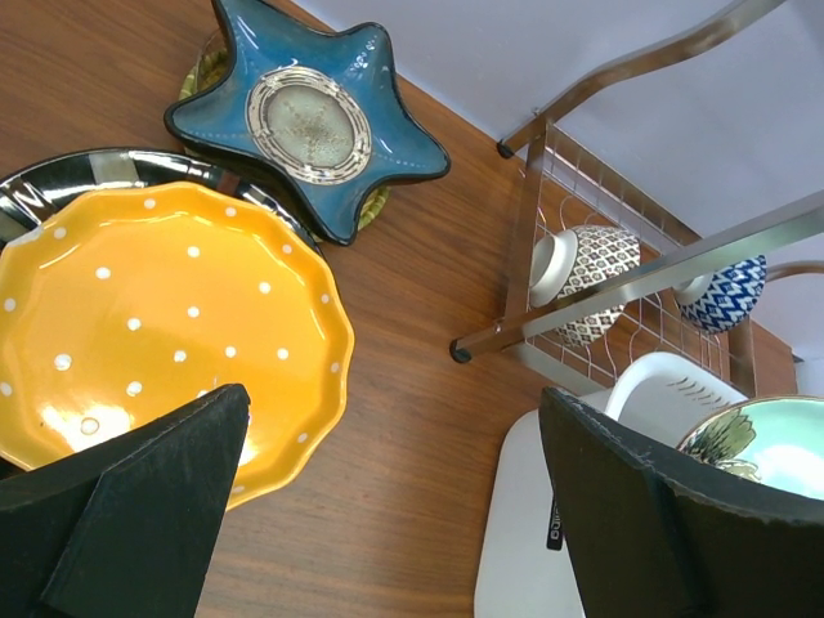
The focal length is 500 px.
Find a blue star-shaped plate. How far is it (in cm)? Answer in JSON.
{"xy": [304, 110], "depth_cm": 40.4}
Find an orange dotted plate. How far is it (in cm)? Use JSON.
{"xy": [152, 296], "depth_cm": 28.9}
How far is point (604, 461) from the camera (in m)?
0.10
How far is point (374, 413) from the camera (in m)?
0.41
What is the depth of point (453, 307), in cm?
47.9
